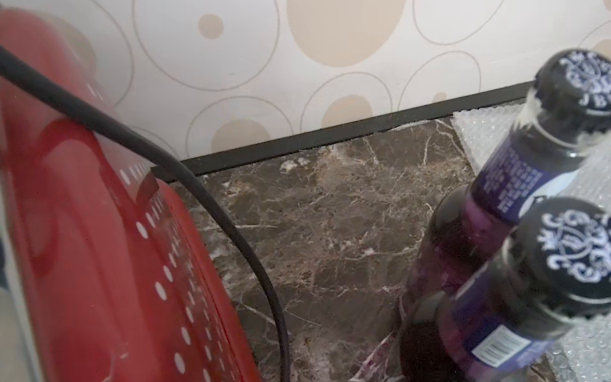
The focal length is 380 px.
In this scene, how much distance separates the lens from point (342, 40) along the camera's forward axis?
0.361 meters

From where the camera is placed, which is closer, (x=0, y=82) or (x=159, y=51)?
(x=0, y=82)

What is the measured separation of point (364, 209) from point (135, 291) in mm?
244

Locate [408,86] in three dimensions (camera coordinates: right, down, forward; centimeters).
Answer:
(11.3, -10.2, 41.5)

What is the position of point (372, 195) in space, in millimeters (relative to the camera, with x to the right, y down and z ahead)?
(63, 5, 345)

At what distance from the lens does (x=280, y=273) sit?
30.9 centimetres

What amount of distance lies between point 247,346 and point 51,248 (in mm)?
175

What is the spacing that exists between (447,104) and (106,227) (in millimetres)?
387

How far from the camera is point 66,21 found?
298mm

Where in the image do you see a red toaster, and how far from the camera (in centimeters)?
(118, 291), 11.0 centimeters

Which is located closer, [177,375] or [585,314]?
[585,314]

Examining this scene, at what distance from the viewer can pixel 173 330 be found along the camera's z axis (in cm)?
12.8

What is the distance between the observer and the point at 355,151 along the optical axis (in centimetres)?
37.4

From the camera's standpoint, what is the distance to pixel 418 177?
35.4 centimetres

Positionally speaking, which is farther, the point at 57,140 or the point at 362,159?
the point at 362,159

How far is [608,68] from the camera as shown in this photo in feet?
0.346

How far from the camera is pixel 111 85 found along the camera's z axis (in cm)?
33.7

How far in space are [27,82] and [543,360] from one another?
1.056 ft
